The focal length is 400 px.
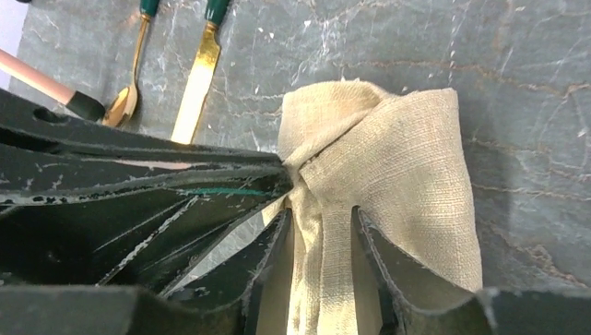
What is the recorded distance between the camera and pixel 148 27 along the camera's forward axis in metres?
0.324

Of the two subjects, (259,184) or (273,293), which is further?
(259,184)

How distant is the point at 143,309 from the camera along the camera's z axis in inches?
1.49

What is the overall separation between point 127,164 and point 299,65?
121 millimetres

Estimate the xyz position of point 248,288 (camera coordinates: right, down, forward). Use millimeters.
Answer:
(-9, 24, 79)

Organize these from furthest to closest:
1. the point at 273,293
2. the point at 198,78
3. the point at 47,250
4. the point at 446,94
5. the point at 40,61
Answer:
the point at 40,61 > the point at 198,78 > the point at 446,94 > the point at 47,250 > the point at 273,293

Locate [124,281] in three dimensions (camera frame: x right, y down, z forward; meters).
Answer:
(-0.059, 0.040, 0.142)

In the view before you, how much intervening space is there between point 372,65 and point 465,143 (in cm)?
5.9

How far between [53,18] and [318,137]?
434 mm

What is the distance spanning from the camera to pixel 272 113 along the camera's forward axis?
0.228 meters

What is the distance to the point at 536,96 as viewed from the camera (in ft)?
0.461

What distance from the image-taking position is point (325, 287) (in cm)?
16.1

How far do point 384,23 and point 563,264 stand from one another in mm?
126

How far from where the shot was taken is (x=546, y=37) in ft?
0.459

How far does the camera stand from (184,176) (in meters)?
0.130

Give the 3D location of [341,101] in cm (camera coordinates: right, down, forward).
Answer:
(1.9, -2.6, 15.8)

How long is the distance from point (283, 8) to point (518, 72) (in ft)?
0.444

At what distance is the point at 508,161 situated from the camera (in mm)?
145

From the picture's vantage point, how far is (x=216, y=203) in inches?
5.72

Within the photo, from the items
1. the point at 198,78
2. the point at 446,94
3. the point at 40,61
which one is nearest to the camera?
the point at 446,94

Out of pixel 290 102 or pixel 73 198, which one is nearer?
pixel 73 198

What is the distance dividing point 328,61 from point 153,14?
18.1 centimetres
